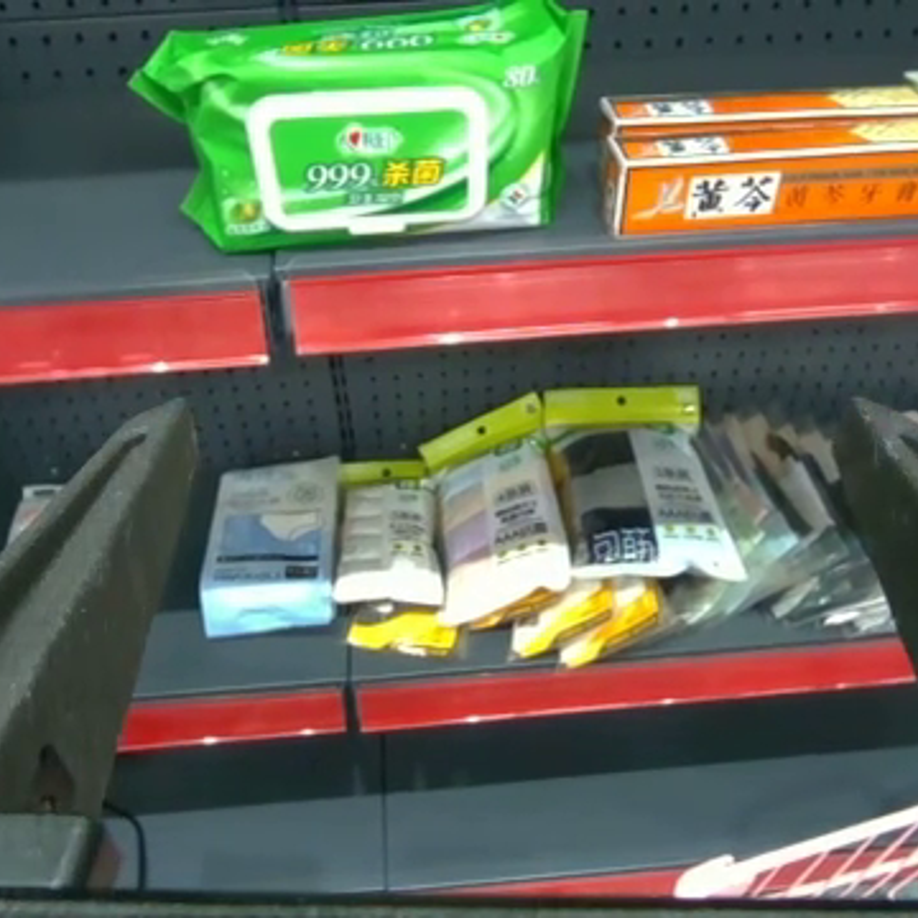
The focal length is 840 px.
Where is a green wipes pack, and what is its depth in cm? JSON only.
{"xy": [360, 116], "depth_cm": 40.1}
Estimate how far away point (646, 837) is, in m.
1.03
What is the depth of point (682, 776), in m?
1.08
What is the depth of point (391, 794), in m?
1.07
